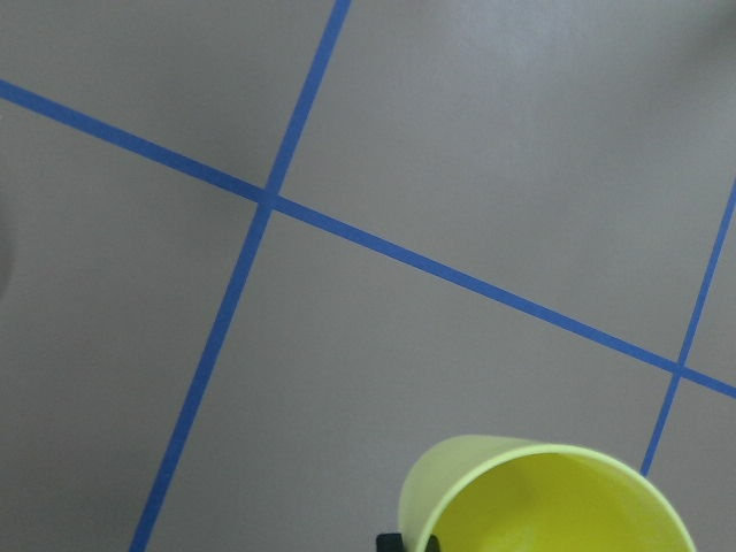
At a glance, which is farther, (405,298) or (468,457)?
(405,298)

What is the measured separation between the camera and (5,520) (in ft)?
1.059

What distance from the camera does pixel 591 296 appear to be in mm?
450

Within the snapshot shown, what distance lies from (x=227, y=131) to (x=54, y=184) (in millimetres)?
107

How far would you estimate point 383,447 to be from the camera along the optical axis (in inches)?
15.71

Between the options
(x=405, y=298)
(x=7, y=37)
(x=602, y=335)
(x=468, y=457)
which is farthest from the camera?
(x=602, y=335)

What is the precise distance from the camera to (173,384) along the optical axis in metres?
0.348

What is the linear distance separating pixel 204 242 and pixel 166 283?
0.117 ft

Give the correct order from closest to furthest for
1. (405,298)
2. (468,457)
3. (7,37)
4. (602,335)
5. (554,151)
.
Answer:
(468,457), (7,37), (405,298), (554,151), (602,335)

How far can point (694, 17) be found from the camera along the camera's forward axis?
463 millimetres

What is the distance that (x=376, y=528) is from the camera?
40.2cm

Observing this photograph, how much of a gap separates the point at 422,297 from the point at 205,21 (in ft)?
0.776

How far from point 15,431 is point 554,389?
0.388 metres

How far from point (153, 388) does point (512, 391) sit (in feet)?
0.884

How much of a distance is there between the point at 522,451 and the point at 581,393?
0.304 m

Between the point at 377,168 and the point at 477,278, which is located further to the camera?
the point at 477,278

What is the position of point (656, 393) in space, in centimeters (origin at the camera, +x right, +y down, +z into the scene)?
(25.9, 10.3, 48.0)

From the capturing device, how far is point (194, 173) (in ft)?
1.127

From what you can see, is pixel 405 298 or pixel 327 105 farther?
pixel 405 298

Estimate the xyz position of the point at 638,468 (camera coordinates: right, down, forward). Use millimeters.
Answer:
(244, 171, 481)

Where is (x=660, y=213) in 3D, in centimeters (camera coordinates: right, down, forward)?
(25.5, -5.8, 46.7)

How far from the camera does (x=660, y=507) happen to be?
7.15 inches

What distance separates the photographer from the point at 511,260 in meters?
0.423
